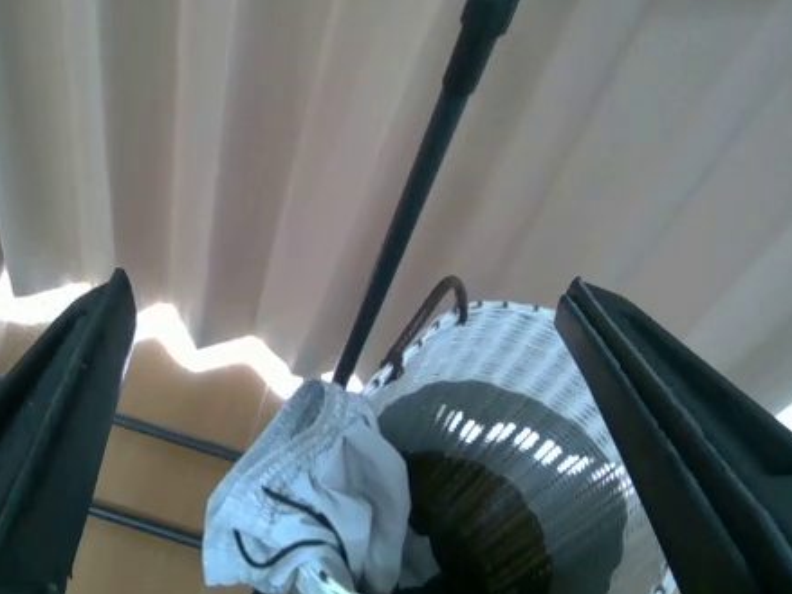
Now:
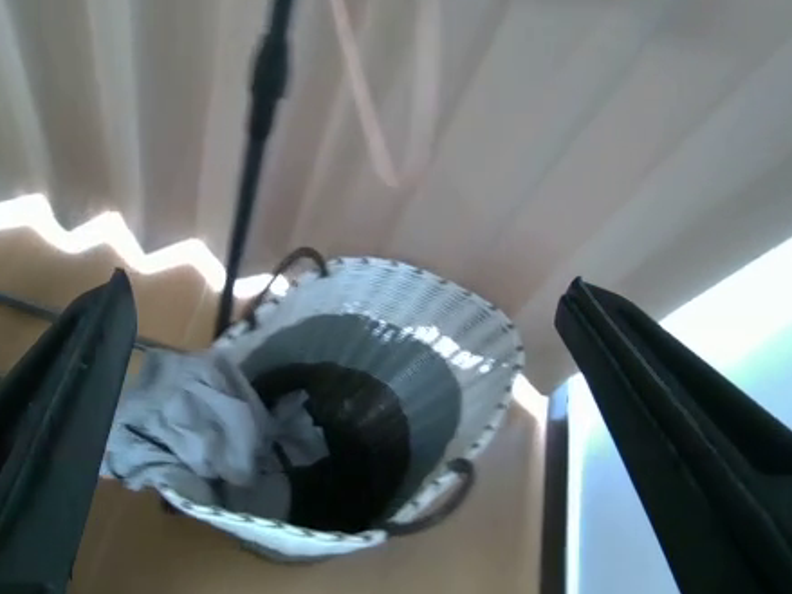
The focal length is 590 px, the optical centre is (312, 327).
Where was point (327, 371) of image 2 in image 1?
[431, 464]
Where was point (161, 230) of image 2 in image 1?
[219, 322]
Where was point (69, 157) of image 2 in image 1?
[132, 236]
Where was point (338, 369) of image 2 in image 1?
[444, 461]
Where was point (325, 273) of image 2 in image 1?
[463, 318]
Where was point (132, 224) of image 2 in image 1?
[187, 315]
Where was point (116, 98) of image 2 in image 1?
[198, 161]
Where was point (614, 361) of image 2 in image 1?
on the gripper
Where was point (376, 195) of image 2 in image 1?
[473, 261]
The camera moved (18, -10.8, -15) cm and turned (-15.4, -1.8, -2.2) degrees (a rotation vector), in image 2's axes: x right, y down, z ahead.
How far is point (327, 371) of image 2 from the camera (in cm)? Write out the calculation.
Same point in image 1: (431, 464)
Lens distortion: small
Corrected for the turn = (431, 464) rotated by (15.4, 1.8, 2.2) degrees = (445, 308)
Parallax in x = 445 - 327 = 118 px
Pixels from centre = 445 - 312 = 133 px
Depth = (focal length · move right - pixels from centre · move ahead) / parallax = (590 · 18 - 133 · (-15)) / 118 = (10620 - (-1995)) / 118 = 12615 / 118 = 106.9 cm
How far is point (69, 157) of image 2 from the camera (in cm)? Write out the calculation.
Same point in image 1: (132, 236)
Lens distortion: small
Corrected for the turn = (132, 236) rotated by (15.4, 1.8, 2.2) degrees = (145, 57)
Parallax in y = 57 - 157 = -100 px
Pixels from centre = 57 - 327 = -270 px
Depth = (focal length · move down - pixels from centre · move ahead) / parallax = (590 · (-10.8) - (-270) · (-15)) / (-100) = (-6372 - 4050) / (-100) = -10422 / (-100) = 104.2 cm
